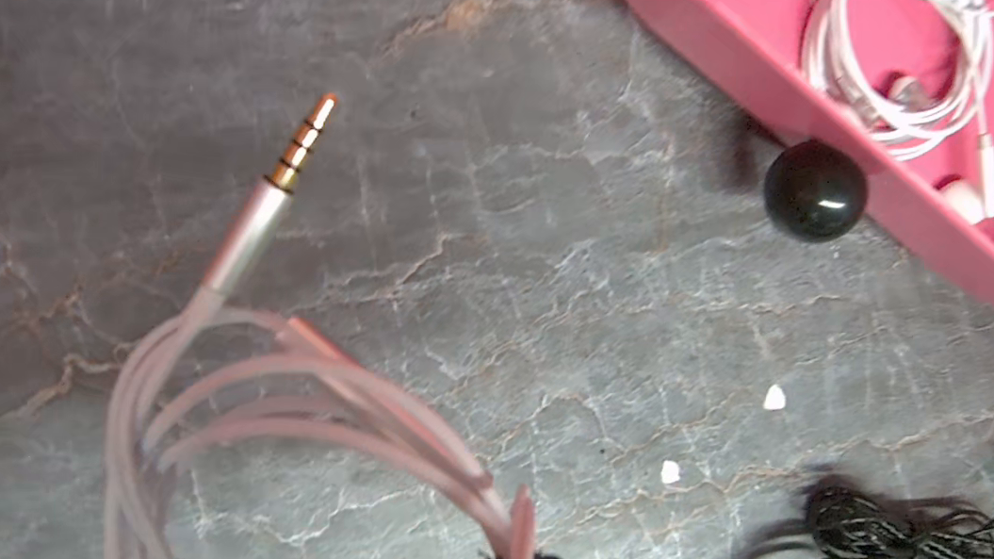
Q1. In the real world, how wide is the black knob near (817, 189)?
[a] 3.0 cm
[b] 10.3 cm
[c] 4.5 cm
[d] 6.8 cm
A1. a

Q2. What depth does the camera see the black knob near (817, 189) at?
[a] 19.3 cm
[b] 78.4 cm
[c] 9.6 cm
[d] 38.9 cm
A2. a

